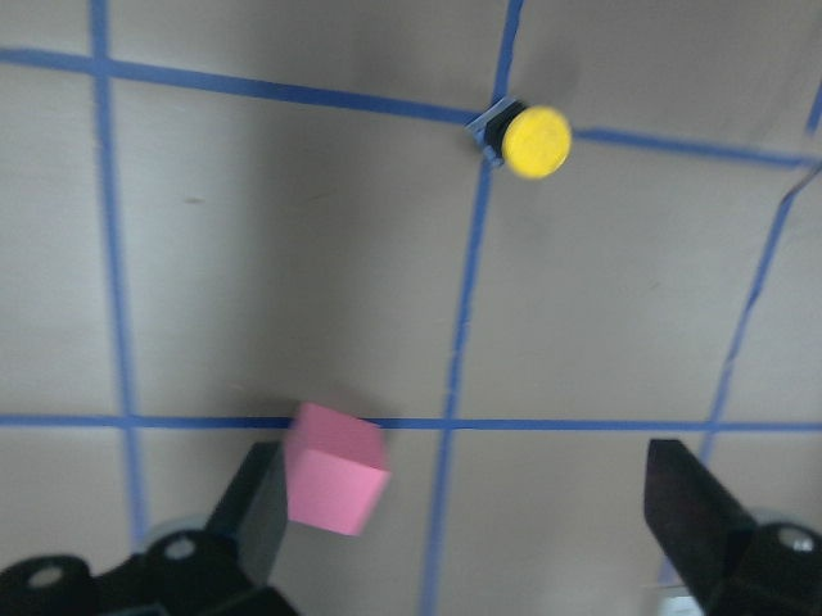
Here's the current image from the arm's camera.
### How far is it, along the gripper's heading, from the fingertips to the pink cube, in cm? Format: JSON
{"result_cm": 23.0}

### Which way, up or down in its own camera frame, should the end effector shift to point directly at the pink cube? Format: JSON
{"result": "down"}

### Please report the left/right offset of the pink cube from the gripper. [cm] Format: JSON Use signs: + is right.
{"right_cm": -7.4}

